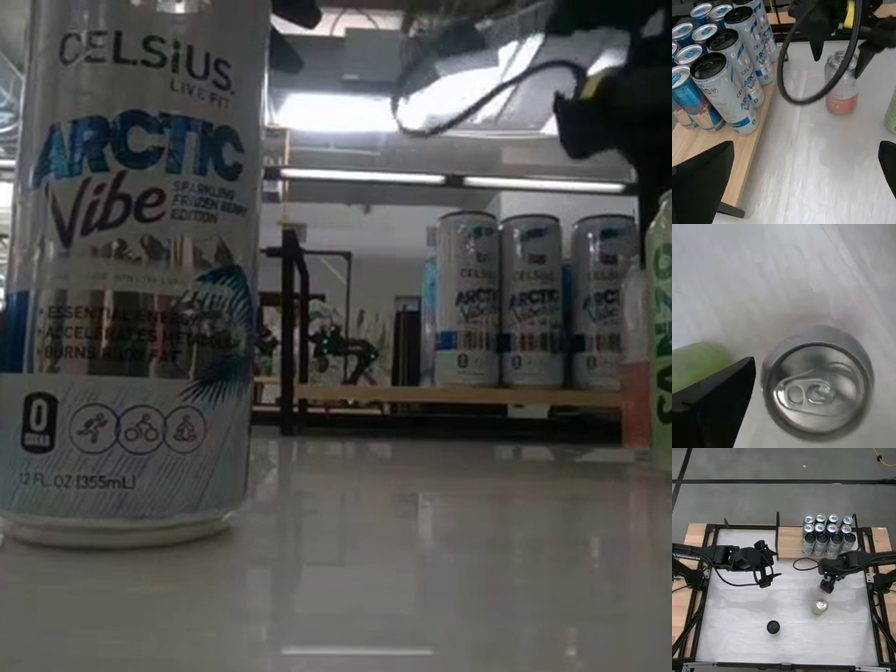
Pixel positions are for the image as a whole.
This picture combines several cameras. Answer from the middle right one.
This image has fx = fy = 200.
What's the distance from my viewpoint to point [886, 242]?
~0.193 meters
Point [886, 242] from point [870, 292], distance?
~0.052 meters
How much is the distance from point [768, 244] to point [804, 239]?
~0.037 meters
